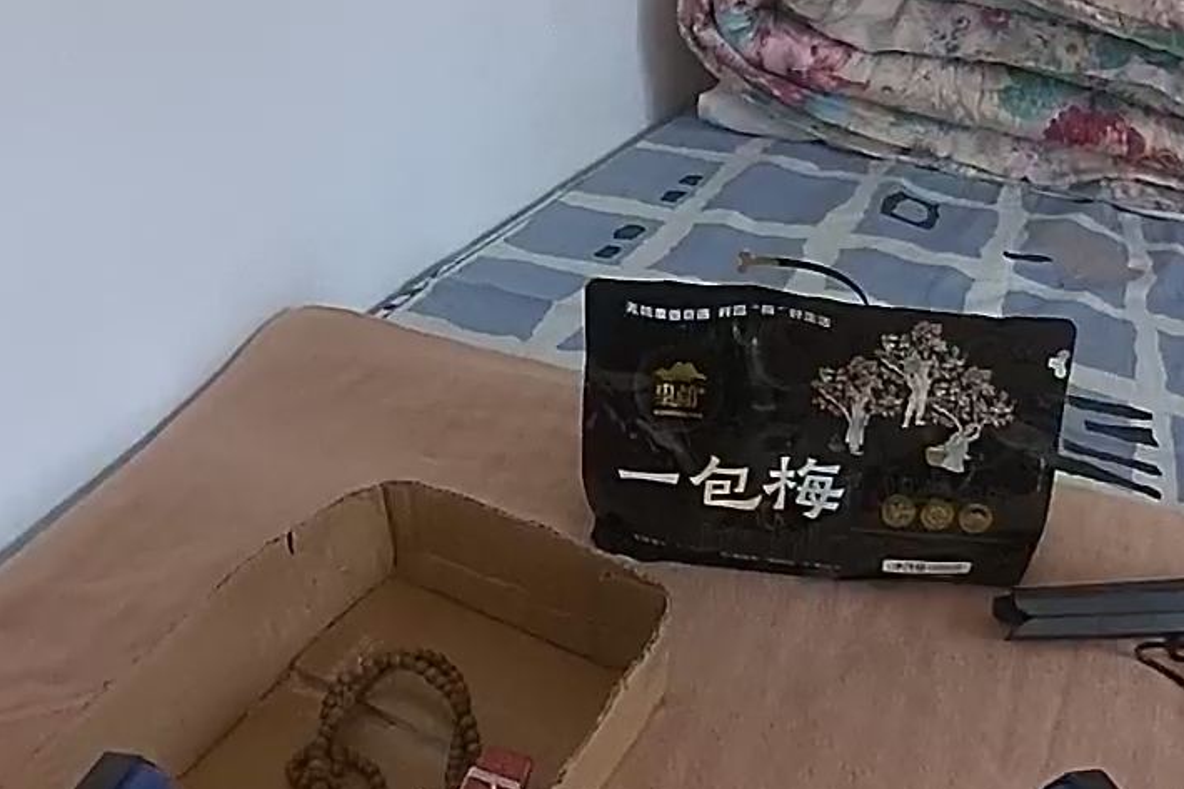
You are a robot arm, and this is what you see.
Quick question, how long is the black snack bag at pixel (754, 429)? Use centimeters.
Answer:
23 cm
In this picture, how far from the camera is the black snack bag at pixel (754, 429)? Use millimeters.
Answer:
494 mm
